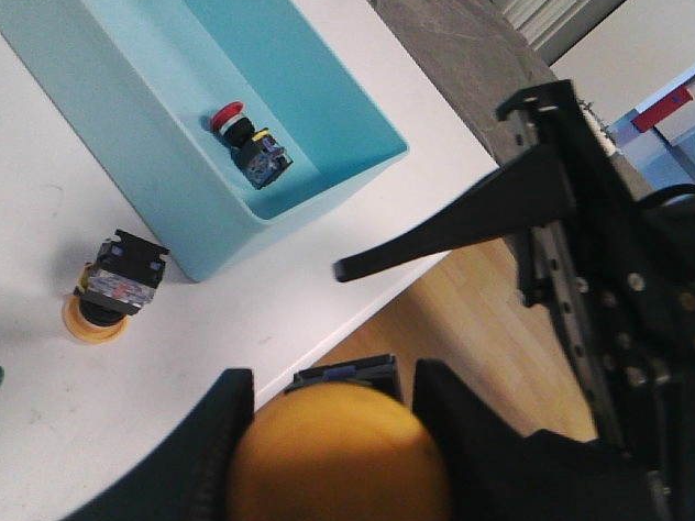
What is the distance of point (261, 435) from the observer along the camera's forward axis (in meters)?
0.087

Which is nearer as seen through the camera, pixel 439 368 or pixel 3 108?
pixel 439 368

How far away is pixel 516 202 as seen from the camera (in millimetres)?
162

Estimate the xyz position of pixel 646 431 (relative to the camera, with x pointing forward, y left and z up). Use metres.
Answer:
(0.172, -0.093, -0.053)

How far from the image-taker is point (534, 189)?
16.2 cm

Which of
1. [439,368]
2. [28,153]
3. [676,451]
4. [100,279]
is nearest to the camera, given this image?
[439,368]

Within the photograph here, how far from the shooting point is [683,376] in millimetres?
158

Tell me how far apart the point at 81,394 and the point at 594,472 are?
282mm

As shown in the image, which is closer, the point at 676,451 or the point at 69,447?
the point at 676,451

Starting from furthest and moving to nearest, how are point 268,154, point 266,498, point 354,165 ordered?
point 354,165, point 268,154, point 266,498

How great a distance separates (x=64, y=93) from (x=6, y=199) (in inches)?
3.69

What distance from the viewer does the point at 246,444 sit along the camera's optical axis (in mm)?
87

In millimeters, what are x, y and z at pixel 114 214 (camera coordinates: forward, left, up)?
(400, 172, 34)

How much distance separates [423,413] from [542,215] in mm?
84

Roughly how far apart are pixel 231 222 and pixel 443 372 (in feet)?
0.892

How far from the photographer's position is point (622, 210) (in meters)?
0.163

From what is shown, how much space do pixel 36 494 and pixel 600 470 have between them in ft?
0.898

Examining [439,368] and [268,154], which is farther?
[268,154]

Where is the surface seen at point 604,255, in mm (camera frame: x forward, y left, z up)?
(175, -83, 2)

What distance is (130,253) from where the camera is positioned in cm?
30.3

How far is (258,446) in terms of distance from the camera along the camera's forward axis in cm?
8.6

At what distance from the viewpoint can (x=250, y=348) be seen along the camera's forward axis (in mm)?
415
